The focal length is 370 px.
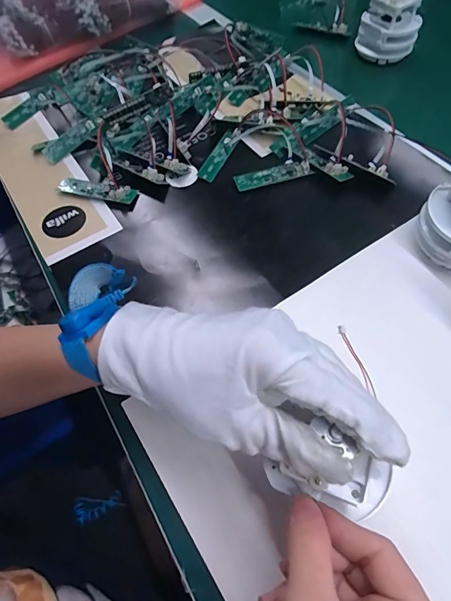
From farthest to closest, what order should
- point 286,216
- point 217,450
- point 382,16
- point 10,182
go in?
1. point 382,16
2. point 10,182
3. point 286,216
4. point 217,450

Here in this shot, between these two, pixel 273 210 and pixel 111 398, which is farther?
pixel 273 210

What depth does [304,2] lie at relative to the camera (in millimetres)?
586

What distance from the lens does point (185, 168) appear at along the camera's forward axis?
38.7cm

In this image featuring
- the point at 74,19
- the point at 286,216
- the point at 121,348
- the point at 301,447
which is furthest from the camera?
the point at 74,19

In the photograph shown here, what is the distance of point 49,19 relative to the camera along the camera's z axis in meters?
0.512

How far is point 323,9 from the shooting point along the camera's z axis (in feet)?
1.968

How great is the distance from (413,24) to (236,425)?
1.795ft

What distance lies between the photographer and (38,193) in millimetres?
389

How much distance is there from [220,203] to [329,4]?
18.19 inches

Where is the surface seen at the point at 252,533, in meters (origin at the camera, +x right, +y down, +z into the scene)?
(0.016, 0.140, 0.224)

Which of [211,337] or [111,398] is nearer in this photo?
[211,337]

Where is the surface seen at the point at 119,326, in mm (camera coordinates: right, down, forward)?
(-56, 13, 196)

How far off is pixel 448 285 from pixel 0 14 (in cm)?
60.8

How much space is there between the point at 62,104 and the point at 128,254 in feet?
0.904

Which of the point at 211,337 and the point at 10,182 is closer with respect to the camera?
the point at 211,337

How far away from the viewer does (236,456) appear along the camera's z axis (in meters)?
0.243

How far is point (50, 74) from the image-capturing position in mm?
489

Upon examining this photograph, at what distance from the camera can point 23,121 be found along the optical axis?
1.500 feet

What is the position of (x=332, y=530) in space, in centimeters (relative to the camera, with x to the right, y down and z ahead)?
(5.0, 10.7, 17.4)

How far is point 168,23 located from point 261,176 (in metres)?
0.399

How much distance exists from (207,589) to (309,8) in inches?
29.39

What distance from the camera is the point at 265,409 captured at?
173 mm
